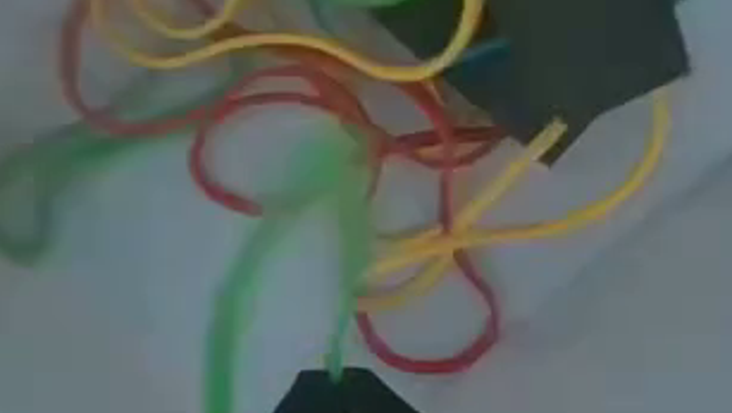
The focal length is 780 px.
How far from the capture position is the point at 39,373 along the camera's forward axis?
16.3 centimetres

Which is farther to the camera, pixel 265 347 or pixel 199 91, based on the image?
pixel 265 347

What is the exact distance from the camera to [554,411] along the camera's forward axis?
0.168 m

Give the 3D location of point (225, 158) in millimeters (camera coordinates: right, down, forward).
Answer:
(-33, -11, 177)

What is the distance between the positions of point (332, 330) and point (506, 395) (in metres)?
0.045

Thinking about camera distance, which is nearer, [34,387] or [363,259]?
[34,387]

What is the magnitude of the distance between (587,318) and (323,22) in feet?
0.285

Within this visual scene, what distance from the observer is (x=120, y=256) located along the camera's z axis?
0.187m

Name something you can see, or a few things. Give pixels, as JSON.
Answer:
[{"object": "green rubber band", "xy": [222, 335]}]

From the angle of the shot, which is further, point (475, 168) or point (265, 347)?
point (265, 347)

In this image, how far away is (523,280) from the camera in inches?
7.58

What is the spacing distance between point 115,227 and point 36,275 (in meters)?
0.023

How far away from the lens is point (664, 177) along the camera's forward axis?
181 mm

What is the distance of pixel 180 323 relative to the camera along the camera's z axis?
196mm

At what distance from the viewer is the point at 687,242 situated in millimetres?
171

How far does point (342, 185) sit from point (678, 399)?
0.081 metres

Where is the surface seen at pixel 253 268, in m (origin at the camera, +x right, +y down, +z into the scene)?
(-0.028, 0.015, 0.190)

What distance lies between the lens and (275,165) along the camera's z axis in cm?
17.8
